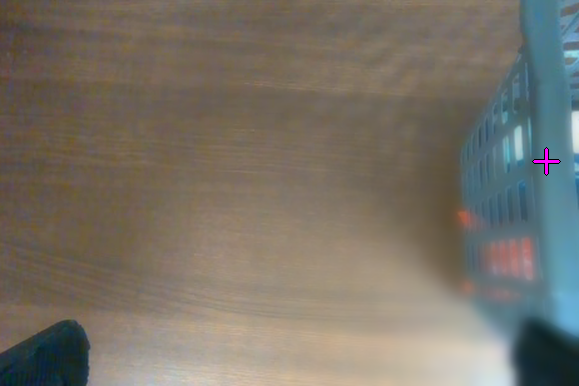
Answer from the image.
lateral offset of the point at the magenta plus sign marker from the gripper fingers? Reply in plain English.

That's 4.3in right.

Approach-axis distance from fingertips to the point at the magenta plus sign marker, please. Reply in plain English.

It's 4.2in.

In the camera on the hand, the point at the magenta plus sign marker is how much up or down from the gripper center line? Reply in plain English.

Moving 0.2in up aligns it.

